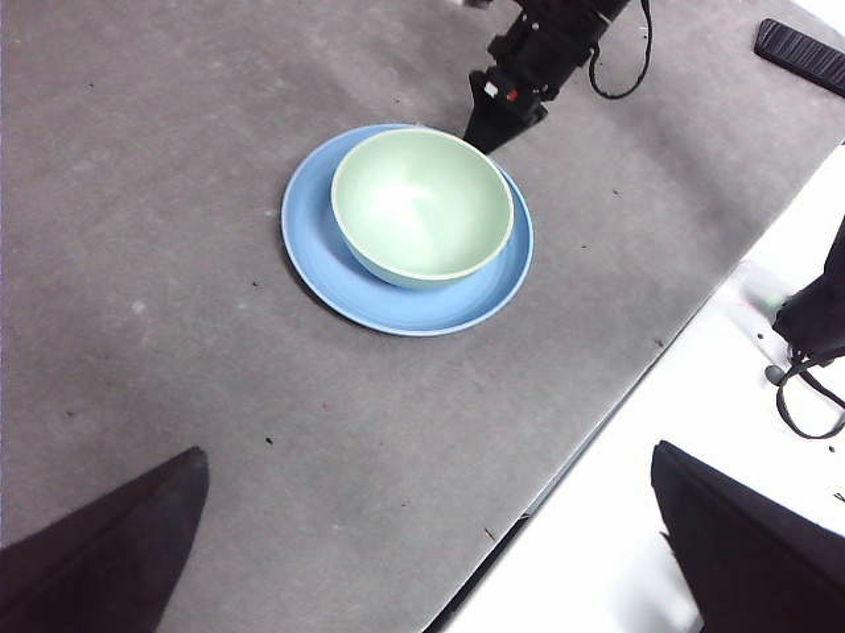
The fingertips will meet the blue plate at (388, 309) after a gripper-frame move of 1.3 inches to the left, 3.2 inches down and 12.5 inches forward.
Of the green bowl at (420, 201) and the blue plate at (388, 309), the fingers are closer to the blue plate.
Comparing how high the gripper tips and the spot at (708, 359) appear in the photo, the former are lower.
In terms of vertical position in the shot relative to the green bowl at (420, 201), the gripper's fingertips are further down.
